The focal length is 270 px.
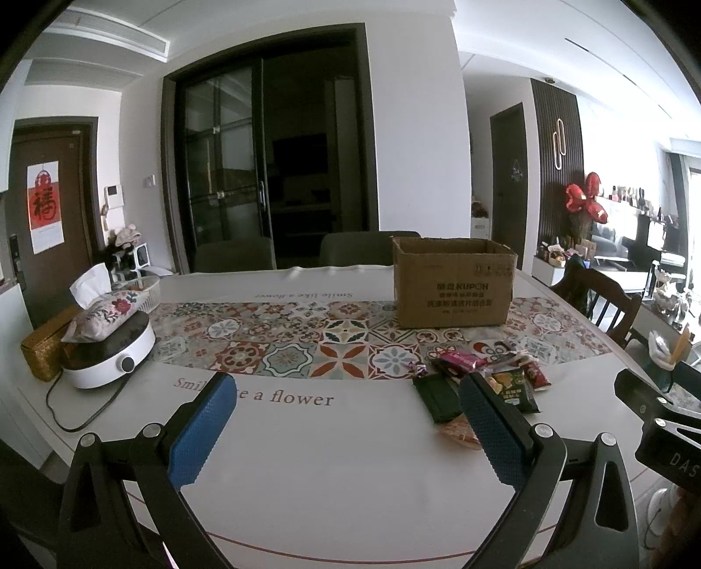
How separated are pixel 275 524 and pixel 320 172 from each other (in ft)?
6.073

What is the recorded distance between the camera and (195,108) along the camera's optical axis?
56.05 inches

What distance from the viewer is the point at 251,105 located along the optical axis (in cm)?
143.2

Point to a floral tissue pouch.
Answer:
(105, 309)

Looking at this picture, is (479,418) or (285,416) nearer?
(479,418)

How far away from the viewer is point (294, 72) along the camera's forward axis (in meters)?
1.367

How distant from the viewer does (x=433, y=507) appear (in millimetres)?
193

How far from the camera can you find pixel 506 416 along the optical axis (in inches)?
2.83

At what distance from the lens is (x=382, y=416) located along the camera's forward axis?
0.318m

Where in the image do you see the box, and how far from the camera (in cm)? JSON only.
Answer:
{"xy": [454, 285], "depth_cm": 46.7}

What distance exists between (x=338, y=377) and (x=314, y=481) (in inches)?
7.02

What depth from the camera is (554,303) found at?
562 millimetres

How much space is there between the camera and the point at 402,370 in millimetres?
405

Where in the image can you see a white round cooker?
(105,350)

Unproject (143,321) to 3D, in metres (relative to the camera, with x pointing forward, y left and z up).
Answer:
(0.462, 0.442, -0.051)

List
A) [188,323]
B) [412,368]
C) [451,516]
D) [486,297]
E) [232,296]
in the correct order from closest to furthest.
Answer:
[451,516] < [412,368] < [486,297] < [188,323] < [232,296]

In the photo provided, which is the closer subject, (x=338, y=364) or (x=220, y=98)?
(x=338, y=364)

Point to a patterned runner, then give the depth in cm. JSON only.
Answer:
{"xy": [307, 342], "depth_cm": 49.8}

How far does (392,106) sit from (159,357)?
1669mm

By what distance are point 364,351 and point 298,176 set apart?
1.585 meters

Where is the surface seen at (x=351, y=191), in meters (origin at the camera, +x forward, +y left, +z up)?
(1.680, -0.025, 0.703)
